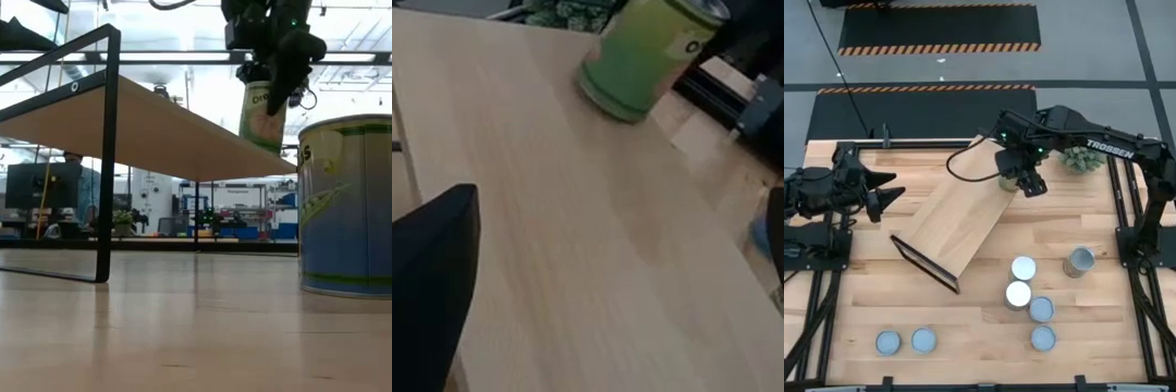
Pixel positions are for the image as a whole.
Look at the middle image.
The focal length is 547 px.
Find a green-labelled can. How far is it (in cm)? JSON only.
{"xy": [651, 41], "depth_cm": 37.6}
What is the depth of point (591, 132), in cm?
38.9
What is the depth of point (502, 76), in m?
0.391
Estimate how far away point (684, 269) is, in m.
0.328
